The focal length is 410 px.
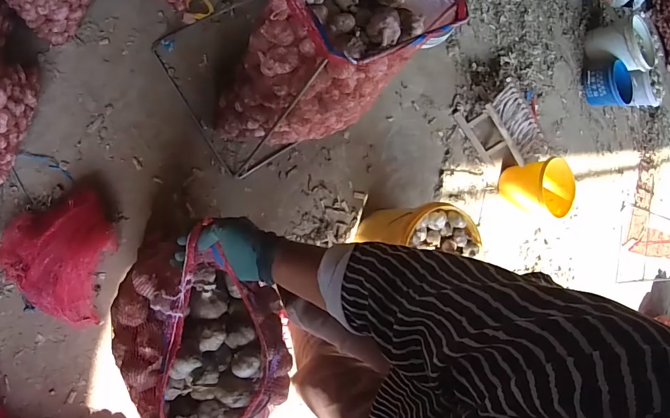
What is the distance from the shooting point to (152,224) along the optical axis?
3.365 ft

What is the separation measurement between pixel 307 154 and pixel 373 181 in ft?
0.81

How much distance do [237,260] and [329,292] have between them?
14.8cm

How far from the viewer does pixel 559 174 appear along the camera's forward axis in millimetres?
1404

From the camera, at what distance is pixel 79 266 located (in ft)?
2.82

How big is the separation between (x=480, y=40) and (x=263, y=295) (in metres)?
1.42

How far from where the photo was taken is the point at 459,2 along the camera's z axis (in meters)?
0.67

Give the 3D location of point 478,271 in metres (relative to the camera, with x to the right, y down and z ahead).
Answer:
(0.125, 0.053, 0.340)

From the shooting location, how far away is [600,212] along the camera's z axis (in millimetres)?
1969

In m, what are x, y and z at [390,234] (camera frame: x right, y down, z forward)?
(0.151, 0.070, 1.116)

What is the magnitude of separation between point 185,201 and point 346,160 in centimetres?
52.3

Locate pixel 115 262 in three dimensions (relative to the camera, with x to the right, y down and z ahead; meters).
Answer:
(-0.609, 0.147, 1.025)

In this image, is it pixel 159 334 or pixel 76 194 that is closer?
pixel 159 334

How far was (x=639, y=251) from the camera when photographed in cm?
217.5

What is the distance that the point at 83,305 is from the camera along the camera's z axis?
938 millimetres

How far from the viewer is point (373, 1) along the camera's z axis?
75.9cm

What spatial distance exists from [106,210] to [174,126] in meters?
0.31

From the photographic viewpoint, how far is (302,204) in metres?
1.27

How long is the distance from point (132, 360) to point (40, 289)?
0.57 meters
